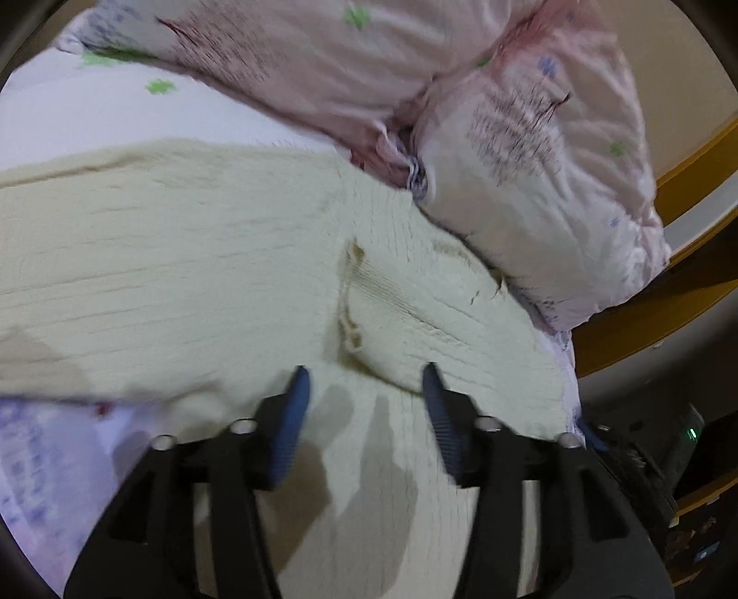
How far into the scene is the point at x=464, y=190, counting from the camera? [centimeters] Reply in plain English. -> 26.5 cm.
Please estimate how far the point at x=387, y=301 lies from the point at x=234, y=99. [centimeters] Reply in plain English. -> Best guess: 21.4 cm.
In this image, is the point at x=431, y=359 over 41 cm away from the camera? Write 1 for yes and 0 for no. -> 0
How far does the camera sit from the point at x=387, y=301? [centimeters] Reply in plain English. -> Estimated at 19.0 cm.
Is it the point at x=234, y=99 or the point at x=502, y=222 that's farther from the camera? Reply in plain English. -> The point at x=502, y=222 sits farther back.
